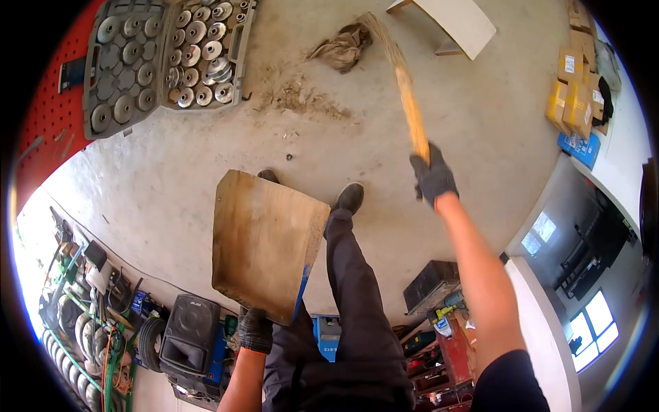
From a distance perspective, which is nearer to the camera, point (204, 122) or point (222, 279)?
point (222, 279)

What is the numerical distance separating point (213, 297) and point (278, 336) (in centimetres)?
123.6

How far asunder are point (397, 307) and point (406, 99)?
65.65 inches

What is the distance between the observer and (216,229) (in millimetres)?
412

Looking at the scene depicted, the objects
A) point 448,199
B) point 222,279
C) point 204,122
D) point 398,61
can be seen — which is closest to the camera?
point 448,199

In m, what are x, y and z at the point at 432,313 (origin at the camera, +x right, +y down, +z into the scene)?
(0.650, 0.686, 1.189)

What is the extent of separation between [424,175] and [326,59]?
1.659ft

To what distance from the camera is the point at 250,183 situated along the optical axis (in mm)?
422

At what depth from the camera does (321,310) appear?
1499mm

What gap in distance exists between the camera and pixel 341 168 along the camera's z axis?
0.818 m

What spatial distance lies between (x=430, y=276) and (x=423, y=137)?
1037mm

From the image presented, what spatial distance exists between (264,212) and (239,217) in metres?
0.072

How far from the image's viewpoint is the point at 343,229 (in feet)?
2.624

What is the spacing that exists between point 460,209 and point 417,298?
110.8cm

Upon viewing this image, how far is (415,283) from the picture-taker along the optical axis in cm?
129.7

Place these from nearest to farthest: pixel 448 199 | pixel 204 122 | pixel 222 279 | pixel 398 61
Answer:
pixel 448 199
pixel 398 61
pixel 222 279
pixel 204 122

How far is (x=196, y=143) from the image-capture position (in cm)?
68.3

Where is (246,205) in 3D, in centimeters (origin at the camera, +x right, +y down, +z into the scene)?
(-19.7, -1.3, 43.4)

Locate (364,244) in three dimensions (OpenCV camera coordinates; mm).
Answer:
(145, 171, 1059)

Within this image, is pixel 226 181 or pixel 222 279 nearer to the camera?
pixel 226 181

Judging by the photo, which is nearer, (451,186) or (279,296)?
(451,186)

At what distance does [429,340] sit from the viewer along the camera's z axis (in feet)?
5.350

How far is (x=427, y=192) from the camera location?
0.371 metres
